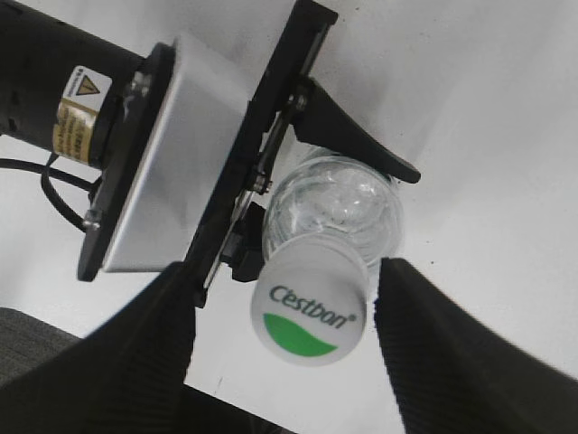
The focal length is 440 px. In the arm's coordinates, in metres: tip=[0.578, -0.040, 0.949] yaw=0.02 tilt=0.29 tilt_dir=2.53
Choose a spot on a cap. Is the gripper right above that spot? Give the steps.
Cap: pixel (309, 312)
Where the gripper would land: (286, 293)
Gap right in the picture ≈ 0.007 m
Gap up in the picture ≈ -0.003 m
Picture right, in the arm's axes = (cos(yaw), sin(yaw)) = (cos(0.02), sin(0.02)) = (1.000, 0.020)
Picture up, in the arm's axes = (-sin(yaw), cos(yaw)) = (-0.020, 1.000)
Move = gap right × picture right + gap up × picture up = 0.007 × (1.000, 0.020) + (-0.003) × (-0.020, 1.000) = (0.007, -0.003) m
Target = tip + move = (0.578, -0.040) + (0.007, -0.003) = (0.585, -0.043) m
Length of the move = √(0.007² + (-0.003)²) = 0.008 m
Lined up (within 0.02 m)? 0.008 < 0.02, so yes
